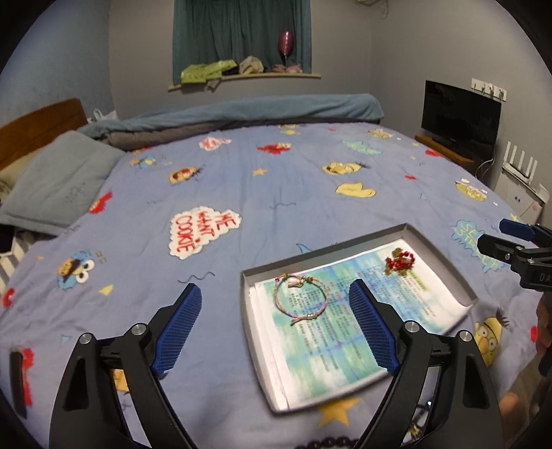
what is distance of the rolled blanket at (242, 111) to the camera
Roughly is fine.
100 cm
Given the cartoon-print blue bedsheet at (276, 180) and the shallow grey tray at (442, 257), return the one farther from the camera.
The cartoon-print blue bedsheet
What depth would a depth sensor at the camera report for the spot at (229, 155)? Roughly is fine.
71 cm
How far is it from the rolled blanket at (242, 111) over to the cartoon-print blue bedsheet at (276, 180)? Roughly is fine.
69 cm
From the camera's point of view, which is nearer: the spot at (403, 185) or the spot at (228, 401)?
The spot at (228, 401)
